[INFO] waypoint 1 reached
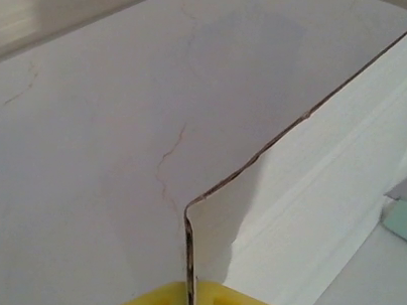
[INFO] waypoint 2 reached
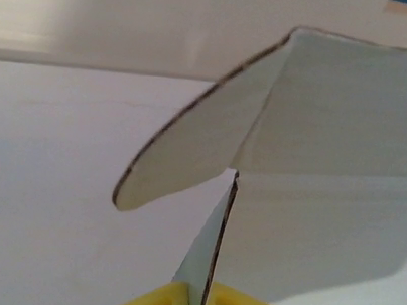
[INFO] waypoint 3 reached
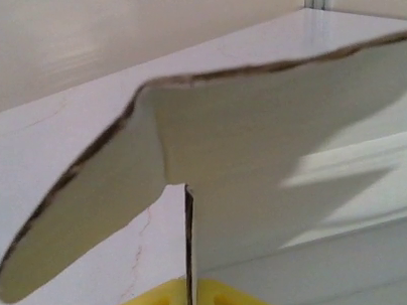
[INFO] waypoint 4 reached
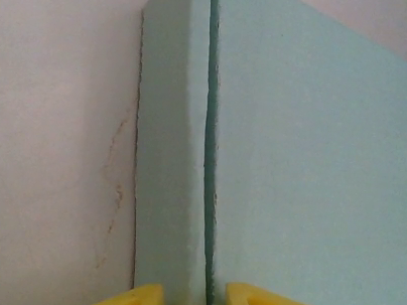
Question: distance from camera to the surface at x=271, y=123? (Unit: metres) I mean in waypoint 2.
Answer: Approximately 0.080 m

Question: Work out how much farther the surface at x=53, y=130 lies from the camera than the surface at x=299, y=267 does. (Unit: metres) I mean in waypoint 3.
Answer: Approximately 0.188 m

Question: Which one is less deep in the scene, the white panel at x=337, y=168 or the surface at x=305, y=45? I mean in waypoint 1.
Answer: The white panel at x=337, y=168

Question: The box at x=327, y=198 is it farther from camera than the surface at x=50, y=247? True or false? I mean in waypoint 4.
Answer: True

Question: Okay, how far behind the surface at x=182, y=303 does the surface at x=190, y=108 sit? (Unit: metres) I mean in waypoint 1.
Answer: Approximately 0.310 m

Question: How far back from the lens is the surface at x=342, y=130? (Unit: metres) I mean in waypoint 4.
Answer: Approximately 0.133 m

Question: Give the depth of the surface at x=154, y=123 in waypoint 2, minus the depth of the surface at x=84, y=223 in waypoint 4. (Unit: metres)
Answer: 0.267 m

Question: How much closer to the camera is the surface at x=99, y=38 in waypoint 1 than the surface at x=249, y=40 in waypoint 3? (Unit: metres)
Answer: 0.101 m

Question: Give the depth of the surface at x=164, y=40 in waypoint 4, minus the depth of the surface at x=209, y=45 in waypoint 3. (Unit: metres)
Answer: -0.462 m

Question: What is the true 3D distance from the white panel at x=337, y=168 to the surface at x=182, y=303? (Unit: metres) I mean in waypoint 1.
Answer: Approximately 0.097 m

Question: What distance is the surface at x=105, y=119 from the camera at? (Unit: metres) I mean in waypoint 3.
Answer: Approximately 0.394 m

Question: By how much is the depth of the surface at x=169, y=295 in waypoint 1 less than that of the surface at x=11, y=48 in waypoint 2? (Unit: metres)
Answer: 0.326 m

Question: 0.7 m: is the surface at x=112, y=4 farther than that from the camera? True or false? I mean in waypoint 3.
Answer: False

